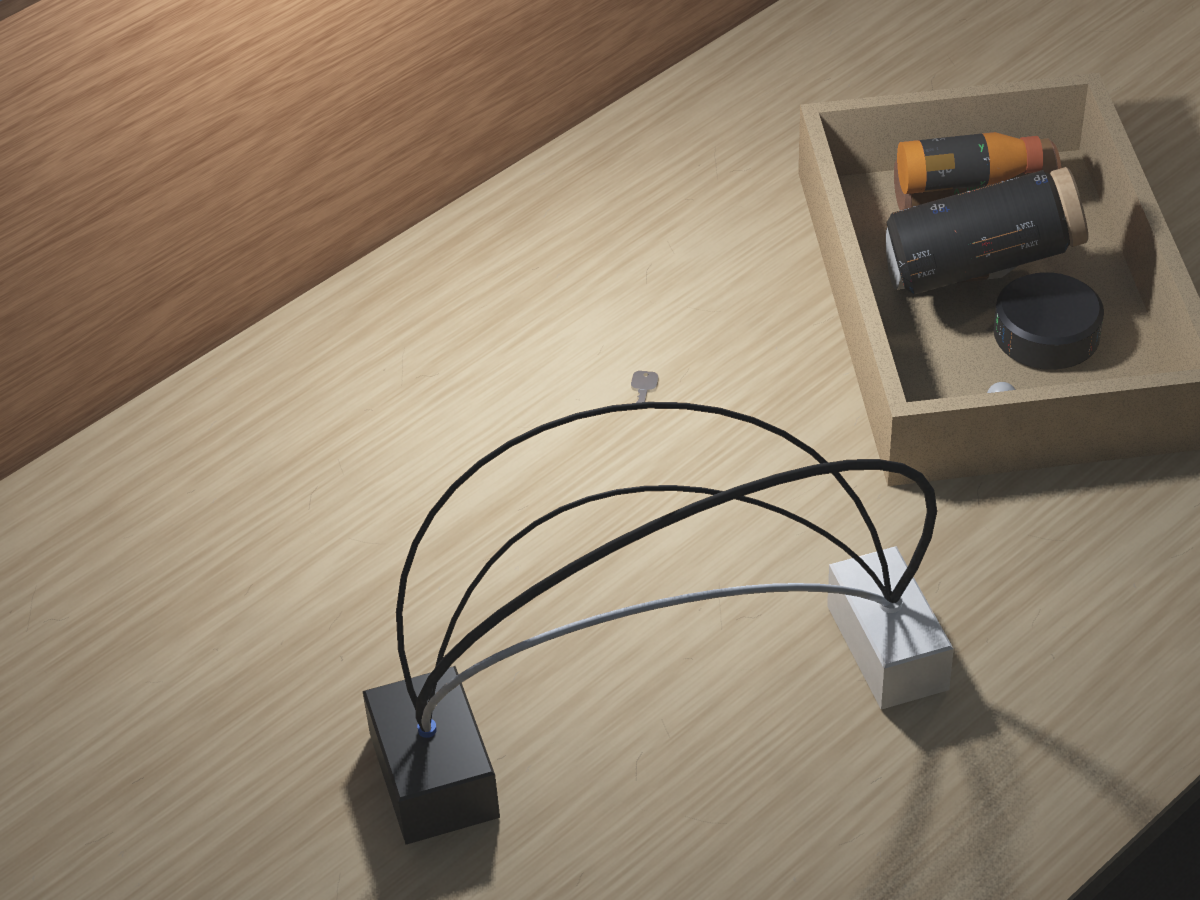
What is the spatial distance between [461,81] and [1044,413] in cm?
57.8

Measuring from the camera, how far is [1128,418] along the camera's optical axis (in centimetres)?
181.4

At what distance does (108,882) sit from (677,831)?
383mm

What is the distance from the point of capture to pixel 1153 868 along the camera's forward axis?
8.702ft

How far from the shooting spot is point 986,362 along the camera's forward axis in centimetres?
192.1

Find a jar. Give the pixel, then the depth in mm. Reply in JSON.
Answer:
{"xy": [987, 229], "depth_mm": 1872}

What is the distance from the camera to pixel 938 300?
1974mm

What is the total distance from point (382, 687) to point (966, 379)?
1.824 ft

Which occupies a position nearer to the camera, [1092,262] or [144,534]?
[144,534]

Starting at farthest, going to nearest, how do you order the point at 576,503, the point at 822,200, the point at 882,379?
the point at 822,200, the point at 882,379, the point at 576,503

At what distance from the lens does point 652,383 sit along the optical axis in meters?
1.918

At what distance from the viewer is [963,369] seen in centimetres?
191.6

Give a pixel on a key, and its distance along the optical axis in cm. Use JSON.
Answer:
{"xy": [644, 383], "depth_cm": 191.9}

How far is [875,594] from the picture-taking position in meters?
1.666

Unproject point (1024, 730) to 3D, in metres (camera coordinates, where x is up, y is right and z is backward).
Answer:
(-0.195, 0.295, -1.669)

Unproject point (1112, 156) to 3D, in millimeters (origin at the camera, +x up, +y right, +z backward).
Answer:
(245, 427, -2002)

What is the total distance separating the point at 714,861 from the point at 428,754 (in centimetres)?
20.4

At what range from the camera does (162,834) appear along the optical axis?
5.366ft

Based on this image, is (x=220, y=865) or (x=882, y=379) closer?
(x=220, y=865)
